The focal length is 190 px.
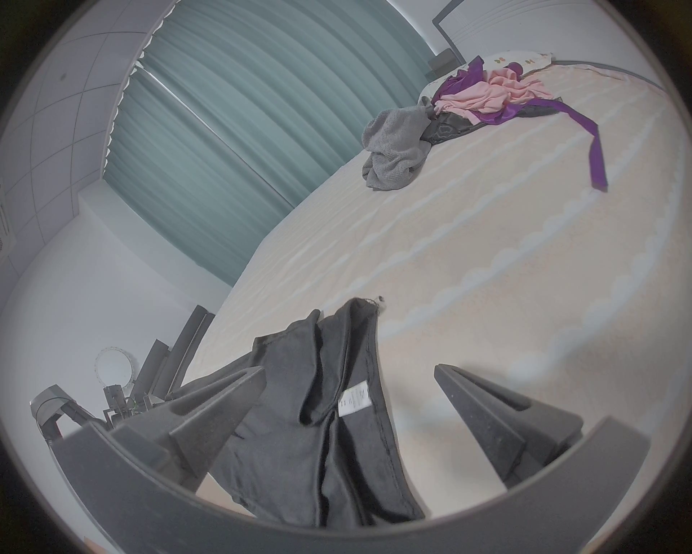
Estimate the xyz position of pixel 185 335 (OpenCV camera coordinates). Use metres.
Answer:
(-1.830, 0.656, 1.665)

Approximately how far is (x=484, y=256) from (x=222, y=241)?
238.5cm

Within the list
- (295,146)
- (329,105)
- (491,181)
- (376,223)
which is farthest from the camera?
(295,146)

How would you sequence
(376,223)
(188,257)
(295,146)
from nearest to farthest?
(376,223)
(295,146)
(188,257)

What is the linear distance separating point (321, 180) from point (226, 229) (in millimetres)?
1197

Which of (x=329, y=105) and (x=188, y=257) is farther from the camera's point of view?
(x=188, y=257)

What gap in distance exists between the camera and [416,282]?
0.170 m

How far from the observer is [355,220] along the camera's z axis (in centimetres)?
35.4

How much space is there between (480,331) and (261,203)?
189.0 centimetres

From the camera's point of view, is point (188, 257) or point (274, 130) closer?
point (274, 130)

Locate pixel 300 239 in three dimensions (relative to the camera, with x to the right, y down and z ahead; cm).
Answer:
(-14.3, -11.8, 56.9)

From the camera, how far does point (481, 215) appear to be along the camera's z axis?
158mm

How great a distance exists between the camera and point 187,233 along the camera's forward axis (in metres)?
1.805

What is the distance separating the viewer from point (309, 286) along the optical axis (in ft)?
1.039

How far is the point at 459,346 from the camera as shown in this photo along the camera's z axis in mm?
111

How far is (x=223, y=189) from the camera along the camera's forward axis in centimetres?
149.4

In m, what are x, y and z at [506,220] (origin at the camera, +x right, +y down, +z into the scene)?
(0.147, -0.051, 0.133)

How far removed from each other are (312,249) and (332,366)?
30.9cm

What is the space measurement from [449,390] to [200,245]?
2.650 metres

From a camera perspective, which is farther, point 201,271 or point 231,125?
point 201,271

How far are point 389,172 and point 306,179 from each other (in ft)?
4.549

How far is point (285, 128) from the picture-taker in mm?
1174

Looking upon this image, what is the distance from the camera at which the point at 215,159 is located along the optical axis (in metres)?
1.294
